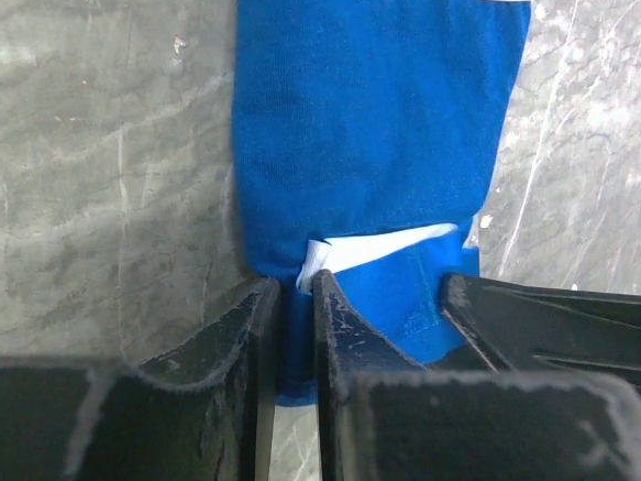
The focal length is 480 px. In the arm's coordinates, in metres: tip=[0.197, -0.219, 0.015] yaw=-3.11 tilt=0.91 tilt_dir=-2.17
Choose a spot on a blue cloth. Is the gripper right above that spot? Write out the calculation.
Blue cloth: pixel (377, 56)
Where the gripper would land: (284, 269)
Offset right in the image ~ 0.025 m
Offset up in the image ~ 0.066 m
Image right, in the arm's axes = (cos(yaw), sin(yaw)) = (cos(-3.11), sin(-3.11)) = (-1.000, -0.032)
Image up, in the arm's axes = (-sin(yaw), cos(yaw)) = (0.032, -1.000)
Move = offset right * image right + offset up * image up = 0.025 * (-1.000, -0.032) + 0.066 * (0.032, -1.000) = (-0.023, -0.067) m
New position = tip + move = (0.197, -0.219) + (-0.023, -0.067) = (0.174, -0.286) m
Length of the move = sqrt((-0.023)**2 + (-0.067)**2) = 0.071 m
Lined up (within 0.02 m)? 0.071 >= 0.02, so no
